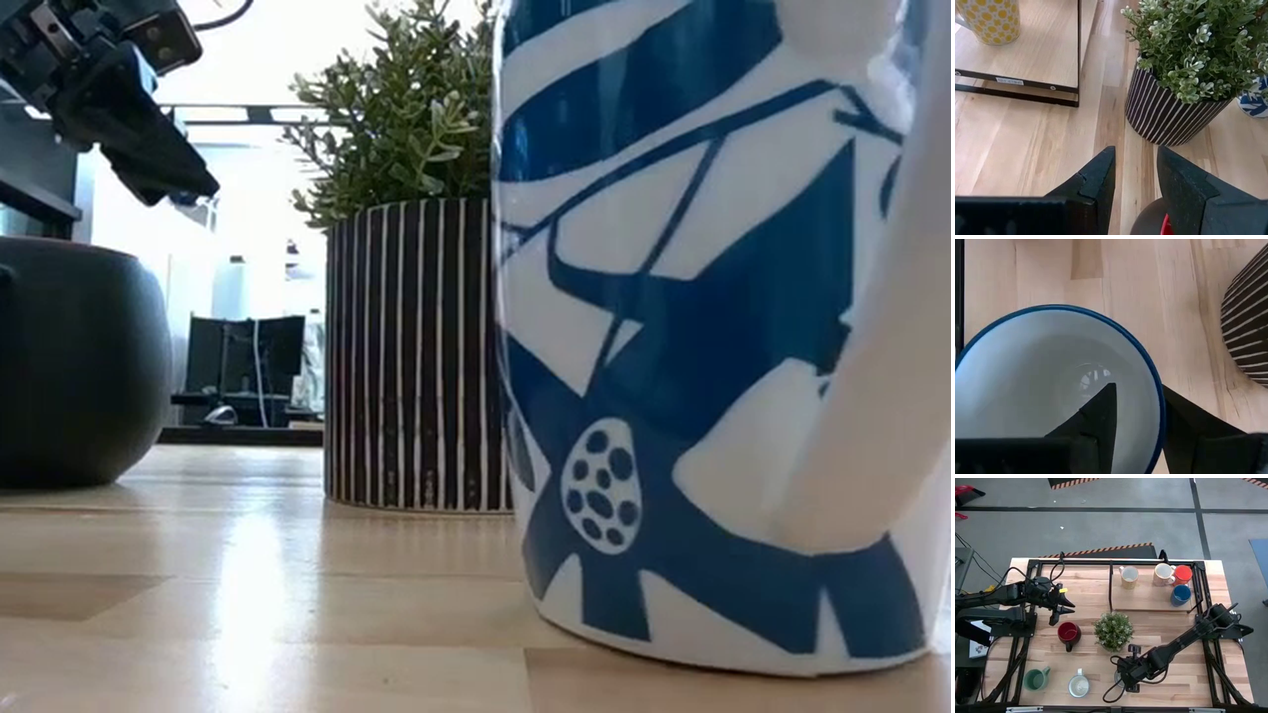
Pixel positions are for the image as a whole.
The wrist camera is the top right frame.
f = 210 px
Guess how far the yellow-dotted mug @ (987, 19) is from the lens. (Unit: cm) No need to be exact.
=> roughly 29 centimetres
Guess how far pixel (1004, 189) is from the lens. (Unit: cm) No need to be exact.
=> roughly 26 centimetres
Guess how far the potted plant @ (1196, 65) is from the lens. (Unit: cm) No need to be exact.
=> roughly 18 centimetres
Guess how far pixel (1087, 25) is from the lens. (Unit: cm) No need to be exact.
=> roughly 39 centimetres
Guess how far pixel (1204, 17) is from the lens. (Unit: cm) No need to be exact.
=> roughly 18 centimetres
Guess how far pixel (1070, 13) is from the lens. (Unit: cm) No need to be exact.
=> roughly 40 centimetres
